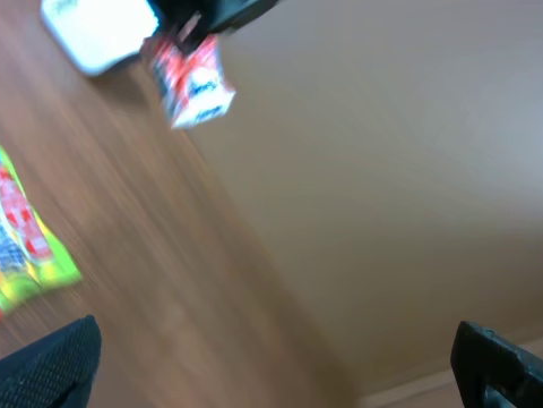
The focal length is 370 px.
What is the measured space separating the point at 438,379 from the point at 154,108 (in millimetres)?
730

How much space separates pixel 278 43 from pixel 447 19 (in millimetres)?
242

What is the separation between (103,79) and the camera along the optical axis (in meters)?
0.46

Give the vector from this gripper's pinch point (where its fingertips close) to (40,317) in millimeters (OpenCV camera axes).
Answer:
(-151, 39, 143)

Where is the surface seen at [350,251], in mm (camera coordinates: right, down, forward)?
(141, 84, 655)

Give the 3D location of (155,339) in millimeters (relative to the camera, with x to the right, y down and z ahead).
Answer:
(-102, 119, 322)

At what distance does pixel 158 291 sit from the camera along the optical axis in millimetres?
357

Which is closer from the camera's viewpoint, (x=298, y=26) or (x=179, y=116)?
(x=179, y=116)

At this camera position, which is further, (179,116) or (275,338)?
(275,338)

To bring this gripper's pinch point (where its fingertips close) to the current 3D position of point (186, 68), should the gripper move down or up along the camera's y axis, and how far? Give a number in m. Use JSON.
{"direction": "up", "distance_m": 0.130}

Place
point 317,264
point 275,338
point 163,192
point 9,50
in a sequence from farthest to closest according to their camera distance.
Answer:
point 317,264 > point 275,338 > point 163,192 > point 9,50

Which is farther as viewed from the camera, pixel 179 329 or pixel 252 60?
pixel 252 60

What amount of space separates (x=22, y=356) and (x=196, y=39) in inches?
6.00

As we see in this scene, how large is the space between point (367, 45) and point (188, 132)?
12.25 inches

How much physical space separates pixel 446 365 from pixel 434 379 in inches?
1.43

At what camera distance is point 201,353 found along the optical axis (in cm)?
37.0

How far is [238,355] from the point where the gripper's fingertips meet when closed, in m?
0.36

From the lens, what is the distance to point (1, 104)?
0.29 meters

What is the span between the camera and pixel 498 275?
25.31 inches

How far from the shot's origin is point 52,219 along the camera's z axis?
0.935 feet

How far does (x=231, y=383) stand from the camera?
1.277 feet

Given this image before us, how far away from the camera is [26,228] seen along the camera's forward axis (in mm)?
234

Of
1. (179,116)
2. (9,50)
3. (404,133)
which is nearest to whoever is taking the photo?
(179,116)

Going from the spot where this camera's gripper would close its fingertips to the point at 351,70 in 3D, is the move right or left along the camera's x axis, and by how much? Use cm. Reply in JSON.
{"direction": "right", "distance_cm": 11.9}

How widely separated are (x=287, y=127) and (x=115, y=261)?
14.03 inches

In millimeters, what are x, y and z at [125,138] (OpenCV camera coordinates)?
(-173, -77, 433)

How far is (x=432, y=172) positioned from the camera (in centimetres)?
59.0
